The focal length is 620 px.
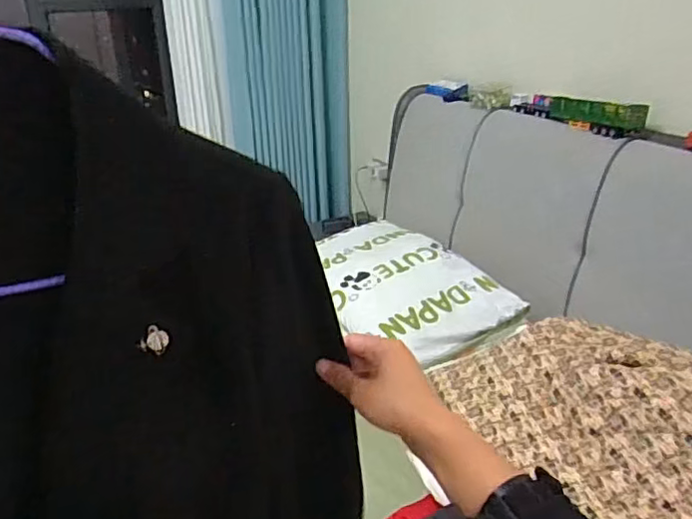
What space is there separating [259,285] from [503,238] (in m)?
1.387

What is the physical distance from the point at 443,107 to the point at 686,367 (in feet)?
4.343

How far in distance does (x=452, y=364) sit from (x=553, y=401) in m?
0.213

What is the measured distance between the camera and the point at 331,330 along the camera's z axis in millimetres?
491

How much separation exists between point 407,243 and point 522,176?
1.160ft

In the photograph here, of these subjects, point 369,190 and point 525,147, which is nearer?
point 525,147

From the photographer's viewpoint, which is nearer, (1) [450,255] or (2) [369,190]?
(1) [450,255]

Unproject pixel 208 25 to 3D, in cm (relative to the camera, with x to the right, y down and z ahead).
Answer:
(-53.1, -90.6, 239.6)

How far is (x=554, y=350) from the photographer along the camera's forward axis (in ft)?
2.977

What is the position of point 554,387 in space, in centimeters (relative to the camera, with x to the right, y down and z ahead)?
(28.8, 17.7, 85.4)

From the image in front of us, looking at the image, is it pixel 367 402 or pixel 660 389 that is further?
pixel 660 389

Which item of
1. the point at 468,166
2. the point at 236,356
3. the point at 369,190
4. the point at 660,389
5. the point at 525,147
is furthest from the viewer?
the point at 369,190

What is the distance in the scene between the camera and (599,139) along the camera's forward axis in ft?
4.754

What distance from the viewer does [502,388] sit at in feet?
2.906

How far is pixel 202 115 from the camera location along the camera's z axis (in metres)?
2.523

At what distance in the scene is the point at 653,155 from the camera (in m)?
1.487

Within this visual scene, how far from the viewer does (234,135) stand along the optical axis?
2.481m

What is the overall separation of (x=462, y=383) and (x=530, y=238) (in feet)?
2.573

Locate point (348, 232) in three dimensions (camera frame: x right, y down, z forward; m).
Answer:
(0.007, -0.081, 1.833)

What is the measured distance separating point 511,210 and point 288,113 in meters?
1.188

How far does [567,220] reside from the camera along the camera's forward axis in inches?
58.54

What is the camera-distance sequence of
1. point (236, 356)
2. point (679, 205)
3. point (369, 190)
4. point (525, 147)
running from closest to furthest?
point (236, 356) < point (679, 205) < point (525, 147) < point (369, 190)

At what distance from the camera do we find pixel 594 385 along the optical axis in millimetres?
802
